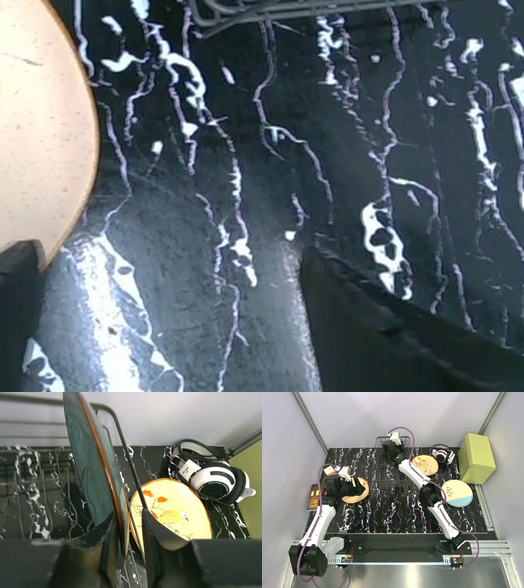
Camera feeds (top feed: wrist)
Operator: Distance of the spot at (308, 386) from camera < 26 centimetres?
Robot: no
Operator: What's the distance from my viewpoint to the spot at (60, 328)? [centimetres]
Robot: Estimated at 28.5 centimetres.
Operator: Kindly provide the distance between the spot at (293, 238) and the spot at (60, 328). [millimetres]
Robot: I get 137 millimetres.
